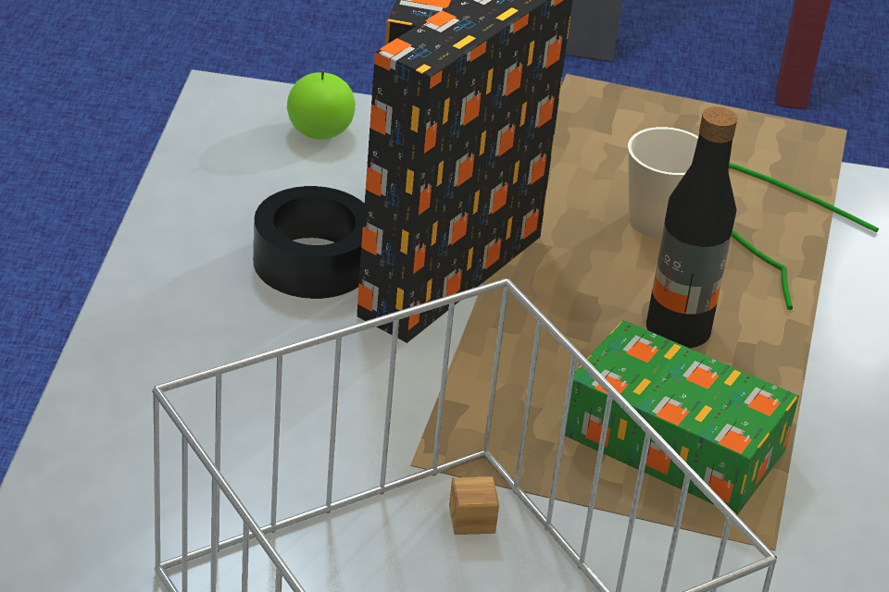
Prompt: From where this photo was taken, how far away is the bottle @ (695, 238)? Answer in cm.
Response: About 174 centimeters

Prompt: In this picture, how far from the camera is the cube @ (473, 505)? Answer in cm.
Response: About 159 centimeters

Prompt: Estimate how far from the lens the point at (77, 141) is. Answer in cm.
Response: About 350 centimeters

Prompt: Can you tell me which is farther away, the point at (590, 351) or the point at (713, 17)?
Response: The point at (713, 17)

